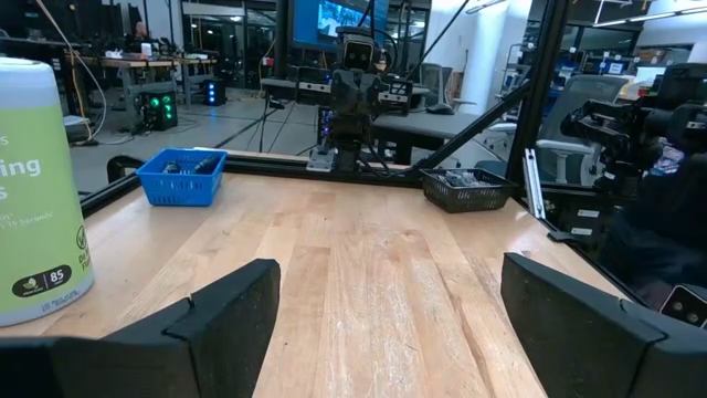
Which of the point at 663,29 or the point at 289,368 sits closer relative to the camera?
the point at 289,368

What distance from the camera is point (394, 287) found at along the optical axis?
41.7 centimetres

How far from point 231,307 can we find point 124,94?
4931 millimetres

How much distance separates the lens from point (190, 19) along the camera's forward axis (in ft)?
15.88

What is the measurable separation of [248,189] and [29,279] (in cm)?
38.4

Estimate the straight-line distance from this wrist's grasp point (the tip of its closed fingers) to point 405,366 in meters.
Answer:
0.24

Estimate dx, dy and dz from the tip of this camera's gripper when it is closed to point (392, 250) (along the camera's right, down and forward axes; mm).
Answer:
(41, 48, 394)

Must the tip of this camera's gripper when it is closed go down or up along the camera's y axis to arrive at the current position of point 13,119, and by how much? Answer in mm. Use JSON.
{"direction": "up", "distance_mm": 81}

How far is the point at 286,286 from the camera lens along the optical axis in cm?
40.0

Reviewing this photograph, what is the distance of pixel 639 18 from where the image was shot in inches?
149.58

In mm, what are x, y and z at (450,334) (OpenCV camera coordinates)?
(93, 130, 353)

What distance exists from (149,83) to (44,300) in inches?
186.89

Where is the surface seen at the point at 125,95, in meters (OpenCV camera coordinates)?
(-2.639, -1.224, 4.043)

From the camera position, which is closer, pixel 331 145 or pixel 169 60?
pixel 331 145

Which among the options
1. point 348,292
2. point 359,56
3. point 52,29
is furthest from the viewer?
point 52,29

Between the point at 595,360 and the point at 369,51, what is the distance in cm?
57.1

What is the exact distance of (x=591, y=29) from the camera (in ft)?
13.72

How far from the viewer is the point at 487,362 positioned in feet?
1.06

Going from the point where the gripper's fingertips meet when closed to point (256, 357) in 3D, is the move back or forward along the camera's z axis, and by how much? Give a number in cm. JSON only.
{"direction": "back", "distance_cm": 2.3}

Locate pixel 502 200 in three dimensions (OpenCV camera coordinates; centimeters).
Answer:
(27.7, -0.4, 68.1)

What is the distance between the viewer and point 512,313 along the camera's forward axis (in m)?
0.10

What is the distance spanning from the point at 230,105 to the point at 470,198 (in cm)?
523.3

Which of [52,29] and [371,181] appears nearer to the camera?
[371,181]

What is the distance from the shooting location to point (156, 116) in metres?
4.20

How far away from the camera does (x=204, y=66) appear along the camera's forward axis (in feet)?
16.60

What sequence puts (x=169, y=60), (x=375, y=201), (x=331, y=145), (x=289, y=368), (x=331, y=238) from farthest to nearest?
(x=169, y=60) > (x=331, y=145) > (x=375, y=201) > (x=331, y=238) > (x=289, y=368)

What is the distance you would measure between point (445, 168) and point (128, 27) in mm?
5249
